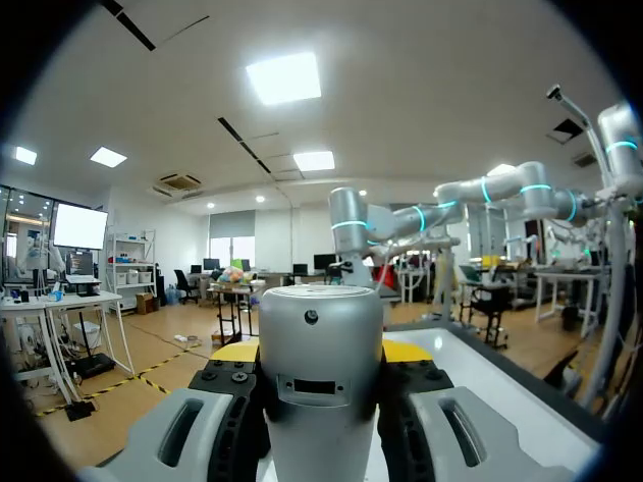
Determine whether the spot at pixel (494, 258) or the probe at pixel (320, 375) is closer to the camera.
the probe at pixel (320, 375)
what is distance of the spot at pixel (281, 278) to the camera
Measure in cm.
468.5 cm
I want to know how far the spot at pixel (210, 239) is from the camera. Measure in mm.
5251 mm
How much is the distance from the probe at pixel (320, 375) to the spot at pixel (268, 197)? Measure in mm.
4864 mm
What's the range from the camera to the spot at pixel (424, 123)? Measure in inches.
85.3 in
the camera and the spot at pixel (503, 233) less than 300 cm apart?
no
